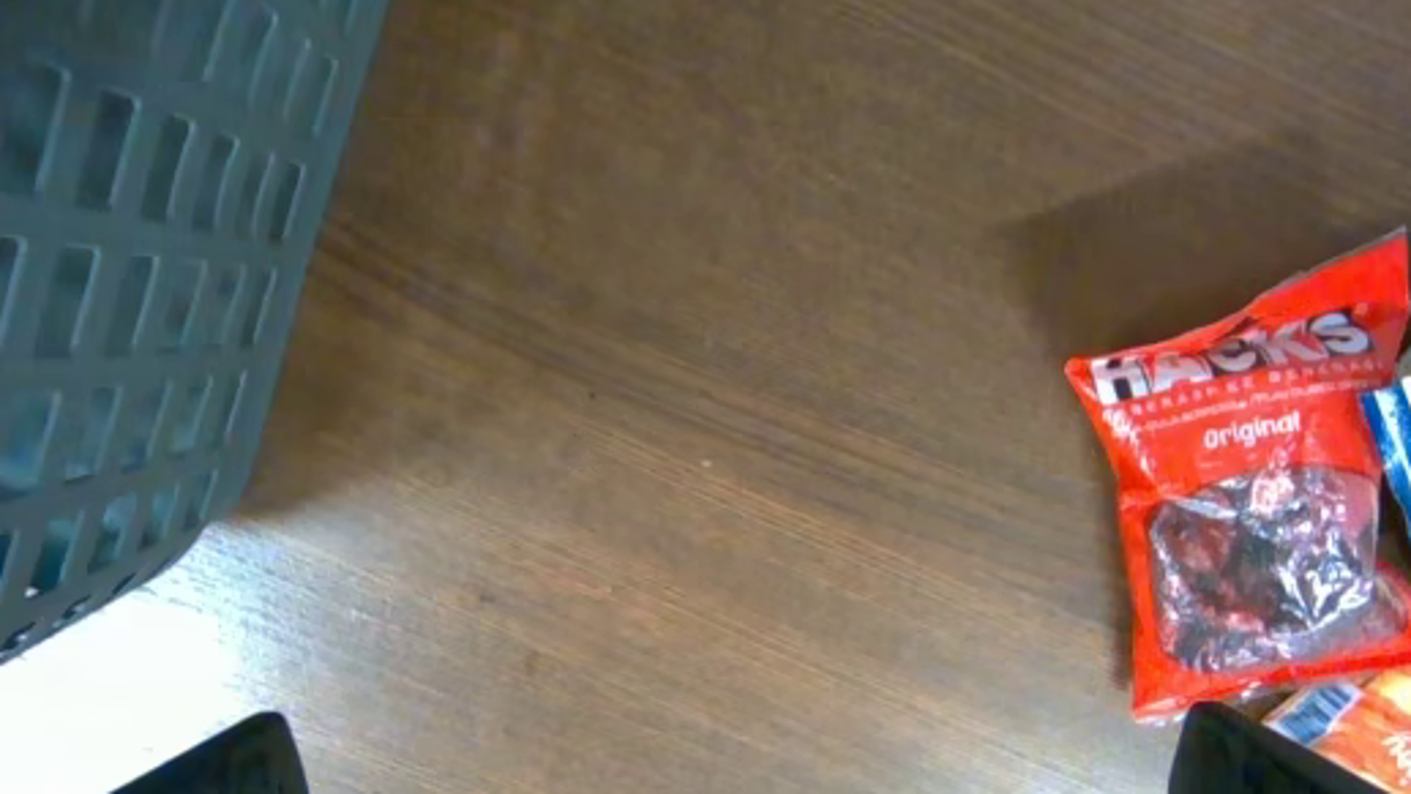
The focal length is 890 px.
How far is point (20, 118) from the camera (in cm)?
17.4
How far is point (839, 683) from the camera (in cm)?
35.5
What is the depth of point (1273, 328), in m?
0.300
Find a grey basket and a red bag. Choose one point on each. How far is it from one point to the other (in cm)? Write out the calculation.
Grey basket: at (115, 88), depth ~ 19.7 cm
Red bag: at (1273, 607), depth ~ 30.7 cm
Gap across the image ~ 35.3 cm
Depth gap = 30.7 - 19.7 = 11.0 cm
Distance = sqrt(gap across the image**2 + depth gap**2) = sqrt(35.3**2 + 11.0**2) = 37.0 cm
